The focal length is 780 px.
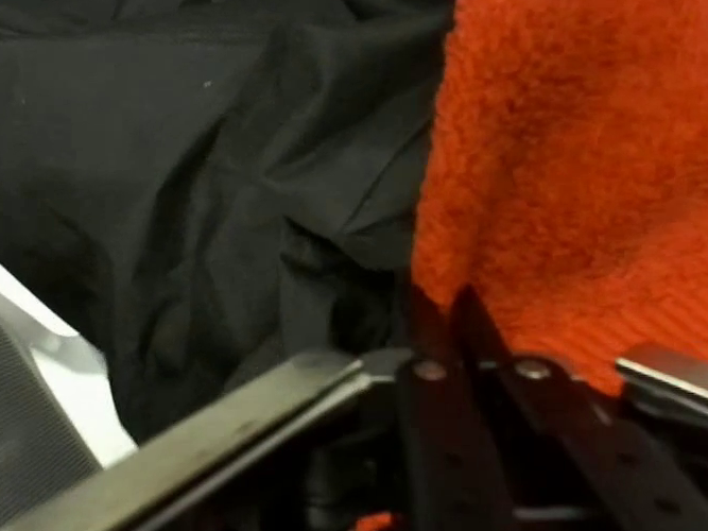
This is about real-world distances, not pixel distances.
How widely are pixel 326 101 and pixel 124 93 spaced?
0.417 ft

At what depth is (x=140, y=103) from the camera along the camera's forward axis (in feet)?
0.966

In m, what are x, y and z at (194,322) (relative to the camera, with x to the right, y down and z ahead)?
(-0.066, 0.023, 0.316)

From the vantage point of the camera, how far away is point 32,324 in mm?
432

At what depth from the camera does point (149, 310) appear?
1.048ft

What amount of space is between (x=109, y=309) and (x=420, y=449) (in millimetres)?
255

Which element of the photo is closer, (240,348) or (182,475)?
(182,475)

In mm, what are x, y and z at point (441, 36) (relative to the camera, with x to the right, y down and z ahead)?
(21, -57, 194)

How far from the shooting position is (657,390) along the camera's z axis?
123 millimetres

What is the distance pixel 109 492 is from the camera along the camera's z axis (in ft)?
0.307

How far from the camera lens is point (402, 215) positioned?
205 millimetres

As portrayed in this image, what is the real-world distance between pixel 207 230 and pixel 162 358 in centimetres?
6.2

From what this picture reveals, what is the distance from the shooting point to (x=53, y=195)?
31.1cm

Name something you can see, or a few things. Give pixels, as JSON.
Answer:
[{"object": "cloth", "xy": [692, 109]}]

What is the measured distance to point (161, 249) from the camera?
0.309 meters

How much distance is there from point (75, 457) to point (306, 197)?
0.728 ft

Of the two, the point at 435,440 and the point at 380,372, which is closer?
the point at 435,440
